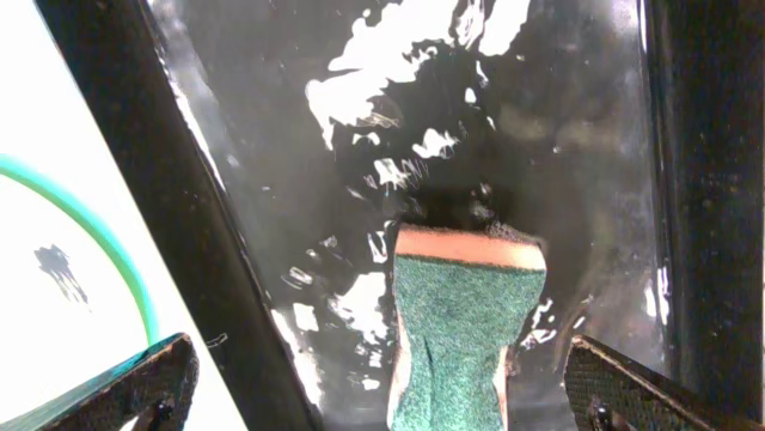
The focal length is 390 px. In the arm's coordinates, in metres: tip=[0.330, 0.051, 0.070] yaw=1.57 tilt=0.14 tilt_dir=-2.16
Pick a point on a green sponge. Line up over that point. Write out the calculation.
Green sponge: pixel (466, 303)
Spot straight below the gripper: (395, 263)
Gap right in the image ≈ 0.026 m
Gap up in the image ≈ -0.012 m
Image right, in the arm's axes = (cos(yaw), sin(yaw)) = (cos(1.57), sin(1.57)) = (0.001, 1.000)
Image up, in the arm's axes = (-sin(yaw), cos(yaw)) = (-1.000, 0.001)
Move = gap right * image right + gap up * image up = 0.026 * (0.001, 1.000) + (-0.012) * (-1.000, 0.001) = (0.012, 0.026) m
Target = tip + move = (0.330, 0.051) + (0.012, 0.026) = (0.342, 0.077) m
Distance to move = sqrt(0.012^2 + 0.026^2) = 0.029 m
Lined up to begin with (within 0.02 m)? 0.029 >= 0.02, so no
